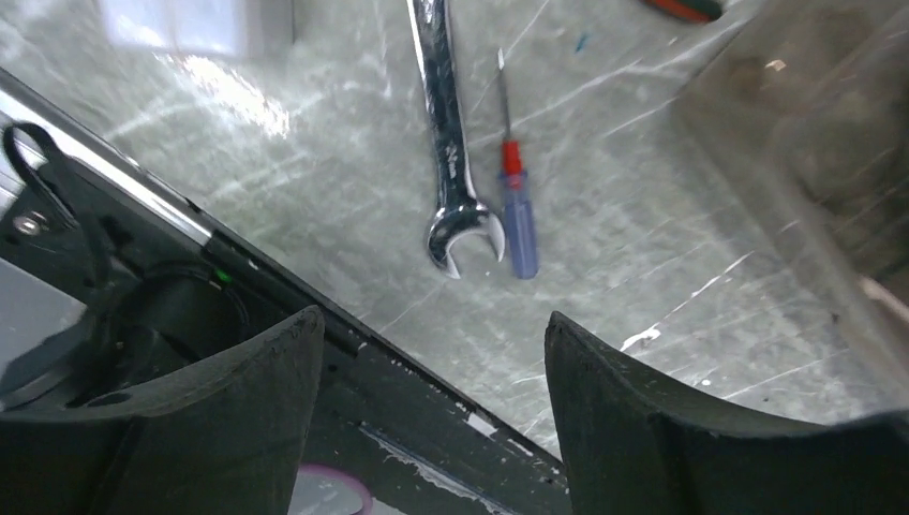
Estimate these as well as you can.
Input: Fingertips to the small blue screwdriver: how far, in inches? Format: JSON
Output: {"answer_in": 5.3}
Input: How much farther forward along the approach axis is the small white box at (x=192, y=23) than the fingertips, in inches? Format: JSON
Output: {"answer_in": 2.6}
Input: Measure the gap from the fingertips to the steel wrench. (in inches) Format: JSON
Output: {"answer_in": 5.1}
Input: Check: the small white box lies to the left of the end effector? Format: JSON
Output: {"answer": true}
